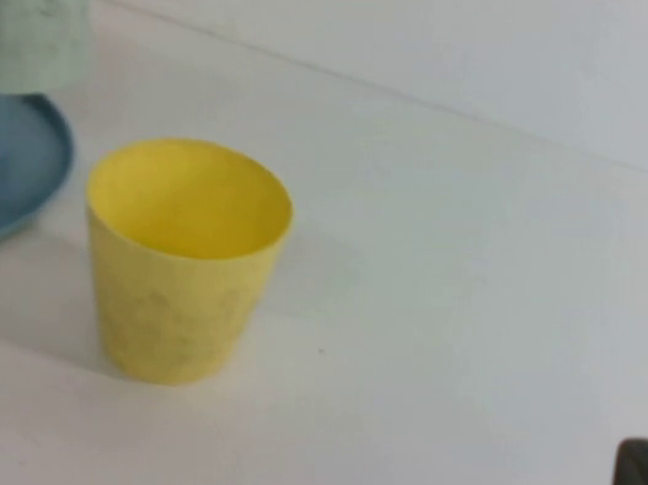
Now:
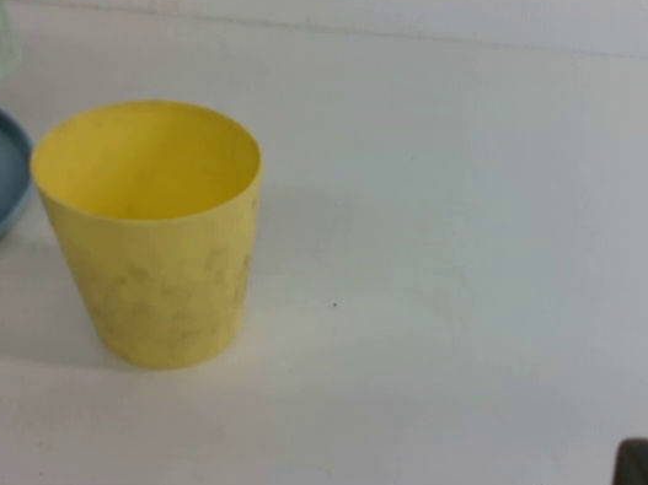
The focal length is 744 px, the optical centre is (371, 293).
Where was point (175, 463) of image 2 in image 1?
[147, 475]
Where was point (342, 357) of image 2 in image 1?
[319, 407]
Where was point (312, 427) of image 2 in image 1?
[279, 468]
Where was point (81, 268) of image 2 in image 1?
[106, 281]
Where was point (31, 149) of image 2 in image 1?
[74, 150]
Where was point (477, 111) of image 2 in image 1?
[488, 197]
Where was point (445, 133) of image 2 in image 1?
[455, 212]
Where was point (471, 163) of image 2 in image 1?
[473, 247]
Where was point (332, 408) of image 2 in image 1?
[300, 453]
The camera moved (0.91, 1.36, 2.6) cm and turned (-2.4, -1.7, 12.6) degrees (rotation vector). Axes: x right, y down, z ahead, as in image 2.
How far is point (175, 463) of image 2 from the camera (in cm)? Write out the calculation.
Match in image 1: (147, 475)
Lens distortion: small
With the camera's turn undone = (147, 475) rotated by (2.4, 1.7, -12.6) degrees = (214, 482)
Parallax in x = 214 - 175 = 39 px
Pixels from centre = 214 - 371 = -157 px
Depth = (focal length × move right - pixels from centre × move ahead) / parallax = (744 × 0.91 - (-157) × 2.6) / 39 = (677.04 - (-408.2)) / 39 = 1085.24 / 39 = 27.8 cm
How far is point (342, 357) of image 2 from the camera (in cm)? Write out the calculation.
Match in image 1: (319, 407)
Lens distortion: small
With the camera's turn undone = (319, 407) rotated by (2.4, 1.7, -12.6) degrees = (364, 382)
Parallax in y = 382 - 357 = 25 px
Pixels from centre = 382 - 293 = 89 px
Depth = (focal length × move down - pixels from centre × move ahead) / parallax = (744 × 1.36 - 89 × 2.6) / 25 = (1011.84 - 231.4) / 25 = 780.44 / 25 = 31.2 cm
